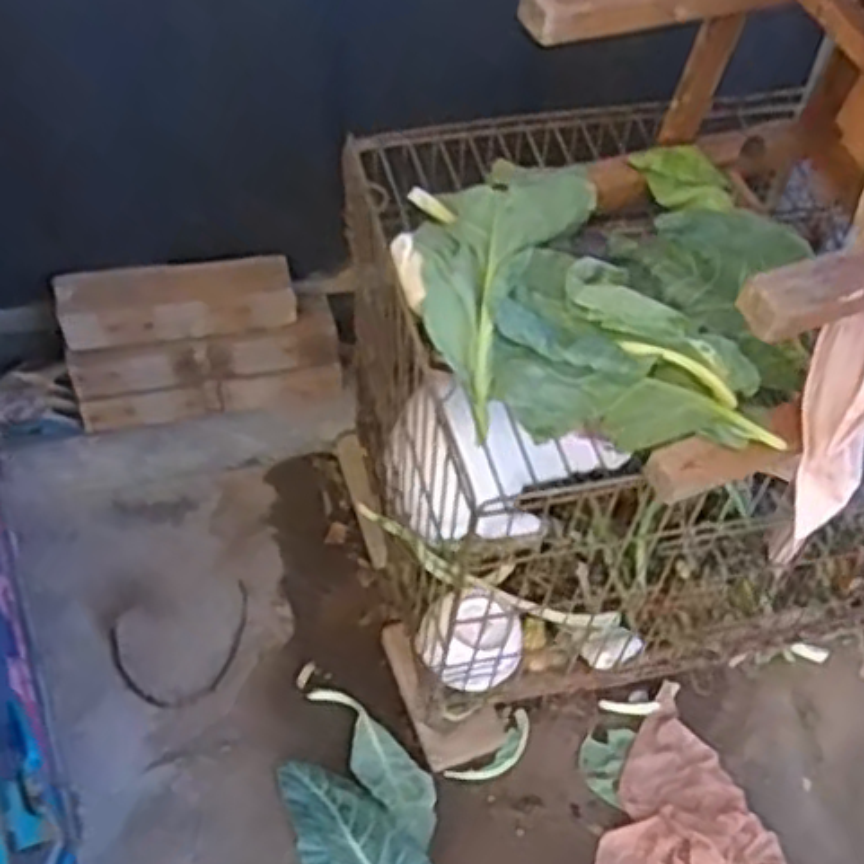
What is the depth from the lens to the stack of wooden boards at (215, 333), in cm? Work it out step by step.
Edge pixels: (66, 356), (333, 318)
Real span across the line of sight ≈ 33.7 cm
Span in the image = √((333 - 66)² + (356 - 318)²) = 270 px
Focal length ≈ 1090 px
Distance = focal length · real span / span in the image = 1090 · 33.7 / 270 = 136.0 cm
